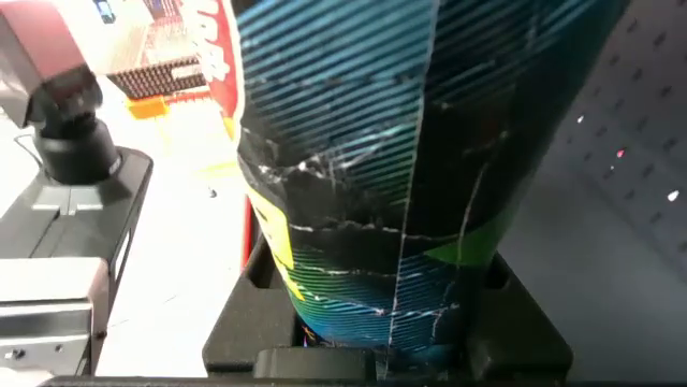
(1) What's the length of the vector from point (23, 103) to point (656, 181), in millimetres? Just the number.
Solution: 598
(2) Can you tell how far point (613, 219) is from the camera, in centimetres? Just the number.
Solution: 29.8
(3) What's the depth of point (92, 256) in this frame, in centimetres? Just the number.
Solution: 41.0
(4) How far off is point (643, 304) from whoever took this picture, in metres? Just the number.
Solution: 0.243
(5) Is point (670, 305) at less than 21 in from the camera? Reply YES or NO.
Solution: YES
